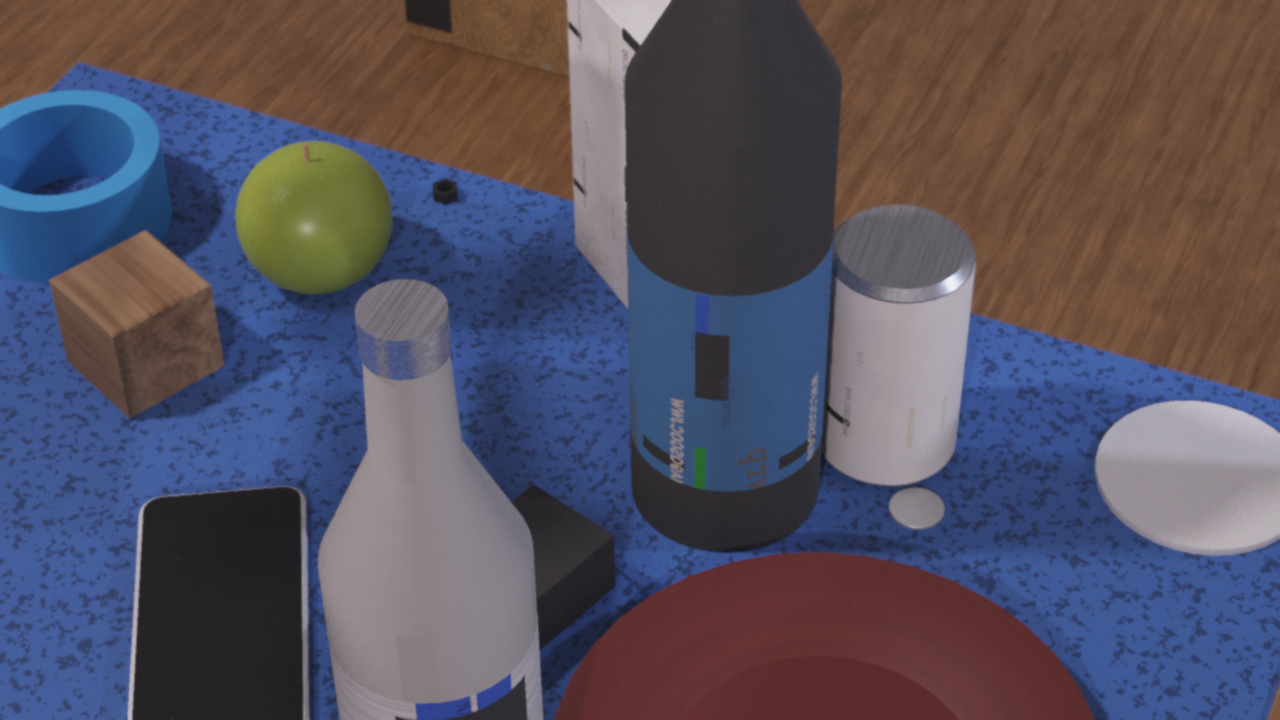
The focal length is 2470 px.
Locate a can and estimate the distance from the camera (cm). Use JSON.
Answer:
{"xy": [896, 344], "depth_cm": 108.8}

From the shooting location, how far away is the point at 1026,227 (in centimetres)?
256.6

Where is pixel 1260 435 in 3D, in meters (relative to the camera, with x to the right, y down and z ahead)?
(0.294, 0.036, 1.170)

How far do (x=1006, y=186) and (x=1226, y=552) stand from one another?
1527 mm

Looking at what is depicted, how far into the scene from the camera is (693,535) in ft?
3.673

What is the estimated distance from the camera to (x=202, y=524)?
1128mm

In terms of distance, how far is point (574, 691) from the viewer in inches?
41.01

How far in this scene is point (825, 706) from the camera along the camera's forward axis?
1.052 m

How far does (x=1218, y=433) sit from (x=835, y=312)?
20.9 centimetres

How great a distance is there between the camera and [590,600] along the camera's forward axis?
1097 millimetres

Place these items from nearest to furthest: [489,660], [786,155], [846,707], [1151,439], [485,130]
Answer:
[489,660]
[786,155]
[846,707]
[1151,439]
[485,130]

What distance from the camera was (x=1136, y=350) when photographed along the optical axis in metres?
2.425

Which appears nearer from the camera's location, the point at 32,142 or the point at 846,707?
the point at 846,707

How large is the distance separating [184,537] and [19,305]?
0.661 feet

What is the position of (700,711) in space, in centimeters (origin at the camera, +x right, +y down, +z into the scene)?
(2.6, 15.0, 105.0)

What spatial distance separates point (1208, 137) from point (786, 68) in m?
1.804

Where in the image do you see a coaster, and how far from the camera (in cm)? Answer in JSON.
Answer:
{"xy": [1193, 477], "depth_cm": 115.0}

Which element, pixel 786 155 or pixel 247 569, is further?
pixel 247 569

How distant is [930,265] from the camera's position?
108.2 centimetres
